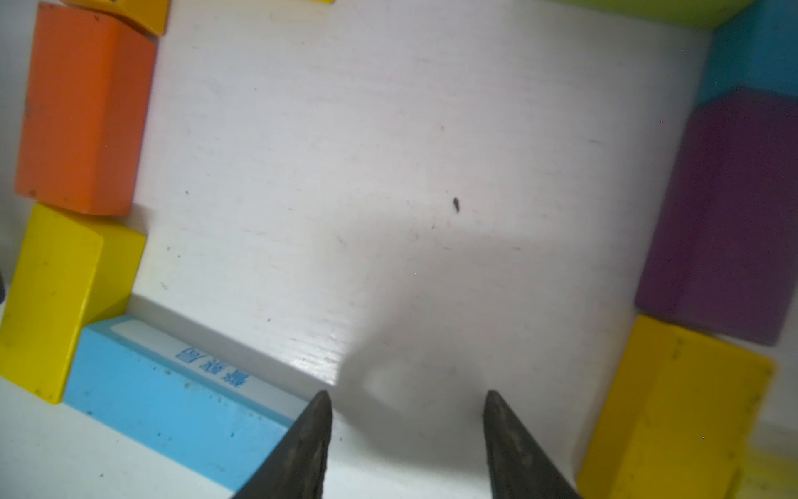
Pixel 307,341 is 0 centimetres above the tabletop.
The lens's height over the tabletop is 9 centimetres.
